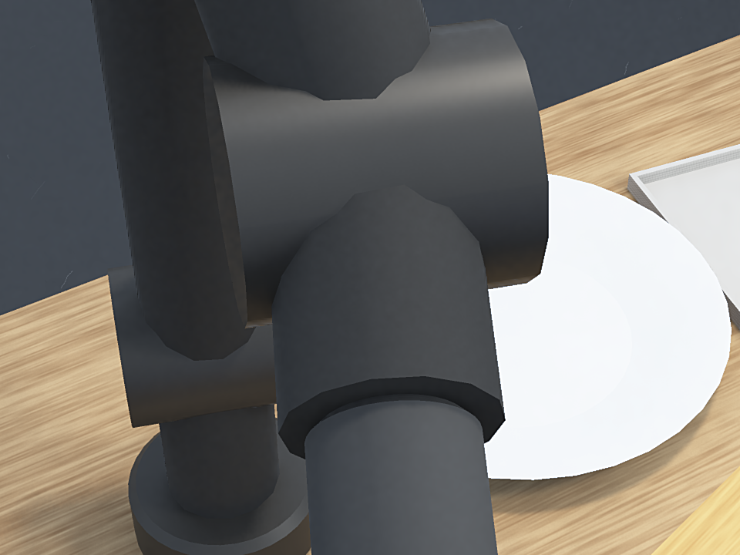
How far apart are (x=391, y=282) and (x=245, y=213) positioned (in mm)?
37

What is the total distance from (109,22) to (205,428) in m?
0.24

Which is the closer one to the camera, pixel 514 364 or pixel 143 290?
pixel 143 290

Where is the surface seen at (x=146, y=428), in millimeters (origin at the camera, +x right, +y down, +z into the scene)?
(-114, 76, 785)

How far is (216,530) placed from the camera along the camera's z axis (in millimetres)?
694

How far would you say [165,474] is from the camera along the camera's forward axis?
71.8 centimetres

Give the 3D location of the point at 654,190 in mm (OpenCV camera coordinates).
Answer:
(168, -51, 911)

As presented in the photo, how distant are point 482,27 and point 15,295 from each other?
4.739 ft

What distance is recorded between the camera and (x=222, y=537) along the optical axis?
691 mm

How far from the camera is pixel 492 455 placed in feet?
2.46

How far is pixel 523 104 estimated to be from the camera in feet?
1.19

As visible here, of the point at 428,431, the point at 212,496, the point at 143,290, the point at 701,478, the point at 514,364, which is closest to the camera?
the point at 428,431

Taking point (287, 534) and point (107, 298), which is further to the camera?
point (107, 298)

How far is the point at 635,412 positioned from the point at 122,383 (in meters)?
0.26

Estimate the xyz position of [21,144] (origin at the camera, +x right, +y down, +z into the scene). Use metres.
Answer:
(-0.439, -0.168, 1.955)

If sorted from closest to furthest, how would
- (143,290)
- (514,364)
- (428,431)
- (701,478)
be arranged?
(428,431)
(143,290)
(701,478)
(514,364)

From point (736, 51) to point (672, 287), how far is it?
0.823ft

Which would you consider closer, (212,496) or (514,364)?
(212,496)

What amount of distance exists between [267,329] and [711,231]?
13.93 inches

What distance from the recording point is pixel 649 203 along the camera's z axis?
894 mm

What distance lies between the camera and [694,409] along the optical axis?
760 millimetres

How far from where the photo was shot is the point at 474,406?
34.8cm

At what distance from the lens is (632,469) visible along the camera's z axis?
2.500ft
